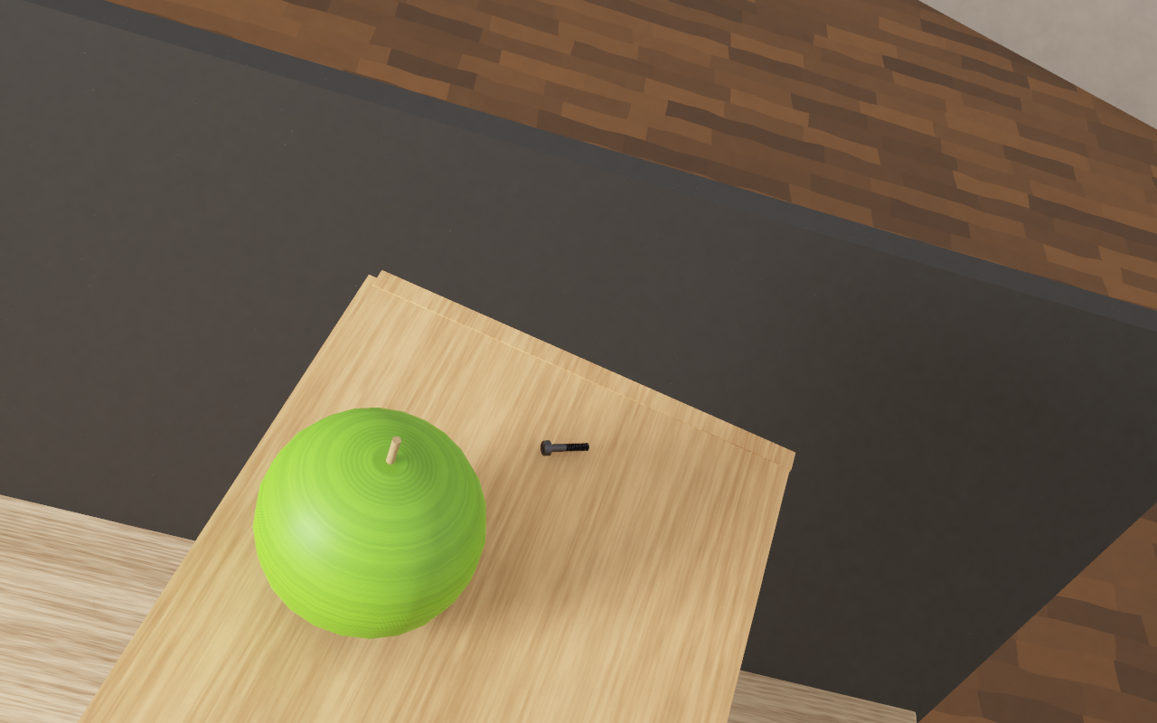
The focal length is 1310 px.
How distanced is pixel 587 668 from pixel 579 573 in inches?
1.39

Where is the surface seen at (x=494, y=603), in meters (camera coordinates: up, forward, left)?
(-0.079, 0.430, 0.027)

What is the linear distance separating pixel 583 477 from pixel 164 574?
0.676 m

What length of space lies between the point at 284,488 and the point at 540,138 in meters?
0.418

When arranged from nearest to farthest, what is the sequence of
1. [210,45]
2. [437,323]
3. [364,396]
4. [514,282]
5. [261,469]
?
1. [261,469]
2. [364,396]
3. [437,323]
4. [210,45]
5. [514,282]

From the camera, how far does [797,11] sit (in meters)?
3.322

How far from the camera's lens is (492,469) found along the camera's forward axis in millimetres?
465

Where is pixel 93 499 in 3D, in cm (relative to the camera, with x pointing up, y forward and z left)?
(-11.0, 104.4, 38.6)

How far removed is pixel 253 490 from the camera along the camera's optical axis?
431 millimetres

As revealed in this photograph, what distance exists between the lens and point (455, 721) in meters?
0.399

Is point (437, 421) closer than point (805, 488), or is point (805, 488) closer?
point (437, 421)

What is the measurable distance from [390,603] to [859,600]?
74.2 centimetres

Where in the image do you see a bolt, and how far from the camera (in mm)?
[561, 447], 475 mm

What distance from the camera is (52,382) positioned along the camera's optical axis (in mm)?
941

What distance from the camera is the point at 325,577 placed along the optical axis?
0.366 m

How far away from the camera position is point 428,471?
37.8 cm

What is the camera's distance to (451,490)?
14.97 inches

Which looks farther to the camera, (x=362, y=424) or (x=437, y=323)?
(x=437, y=323)
